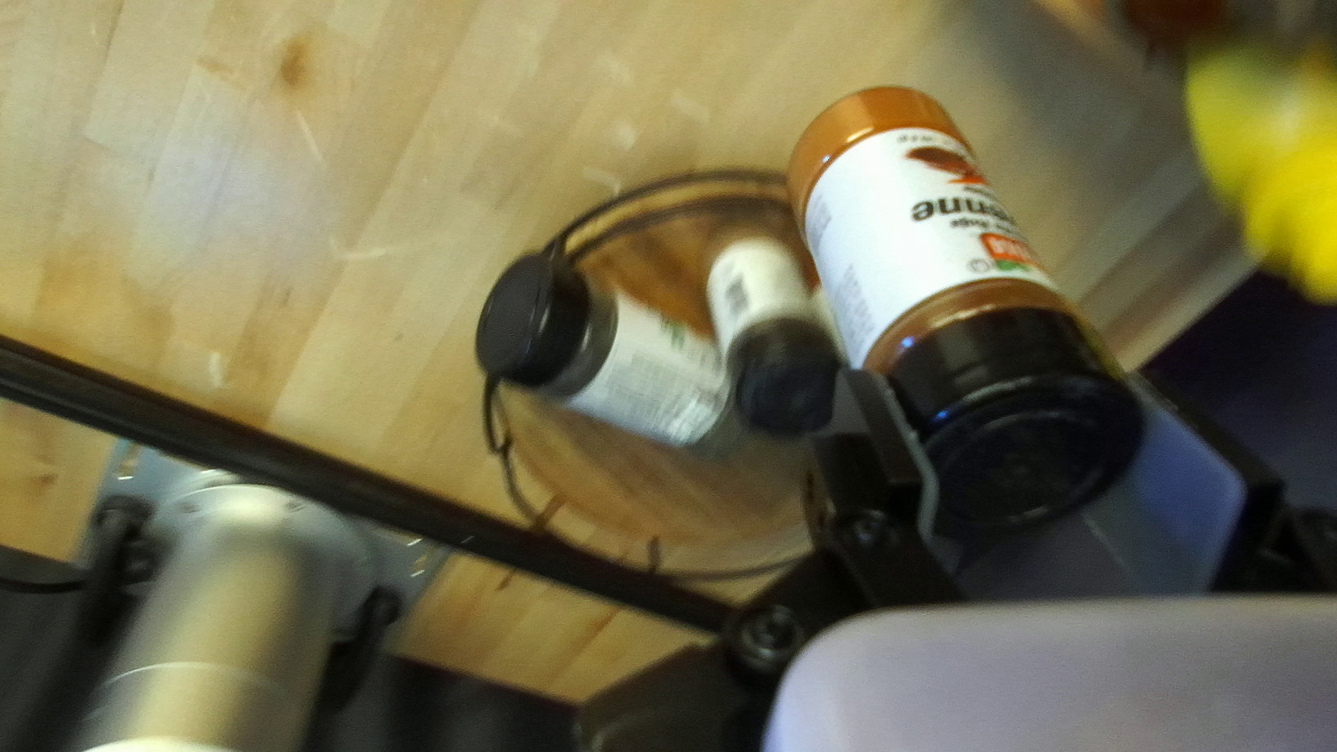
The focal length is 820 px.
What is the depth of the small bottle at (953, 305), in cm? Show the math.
Physical size ≈ 4.3 cm
Edge pixels: (850, 361), (1037, 261)
Apparent size = √((1037 - 850)² + (361 - 261)²) = 212 px
Depth = focal length × physical size / apparent size = 820 × 4.3 / 212 = 16.6 cm
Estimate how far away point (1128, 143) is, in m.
0.398
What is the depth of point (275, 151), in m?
0.359
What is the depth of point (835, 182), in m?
0.206
